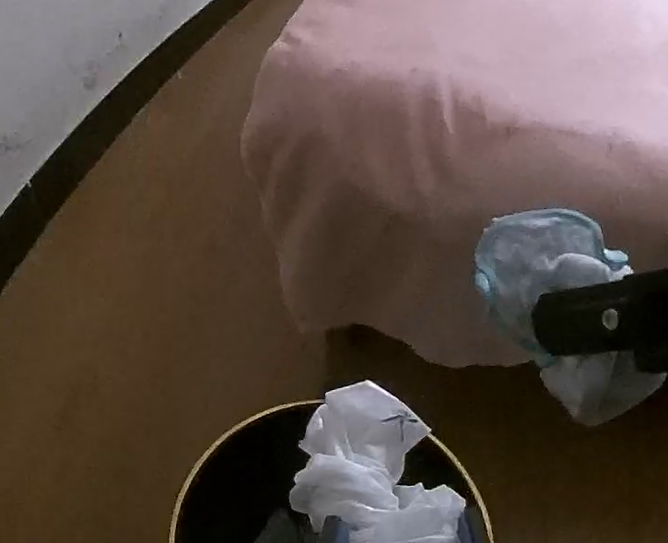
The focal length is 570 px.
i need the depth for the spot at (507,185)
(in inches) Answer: 15.5 inches
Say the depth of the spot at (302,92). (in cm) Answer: 44.2 centimetres
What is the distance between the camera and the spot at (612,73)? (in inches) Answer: 19.6 inches
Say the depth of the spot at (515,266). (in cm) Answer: 13.4 centimetres
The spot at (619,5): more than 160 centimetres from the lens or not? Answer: No
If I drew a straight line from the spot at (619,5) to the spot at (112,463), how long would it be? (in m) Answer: 0.905 metres
